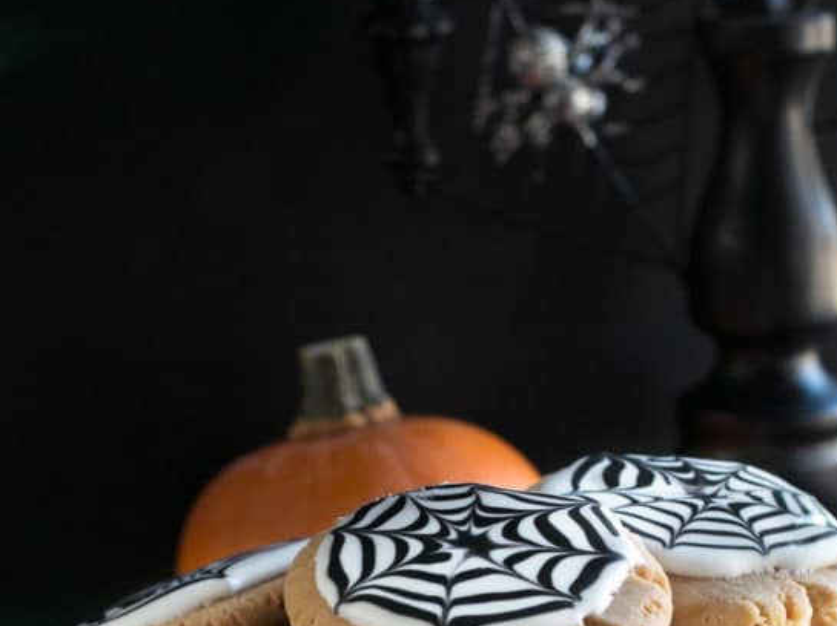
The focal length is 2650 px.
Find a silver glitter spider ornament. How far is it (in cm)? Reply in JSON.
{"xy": [555, 75], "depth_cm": 84.5}
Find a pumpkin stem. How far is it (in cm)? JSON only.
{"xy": [340, 388], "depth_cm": 81.8}
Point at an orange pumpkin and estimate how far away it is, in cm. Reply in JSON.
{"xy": [340, 461], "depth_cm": 79.7}
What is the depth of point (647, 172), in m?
0.93
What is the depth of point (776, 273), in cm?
81.2
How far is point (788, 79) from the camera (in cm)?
79.8
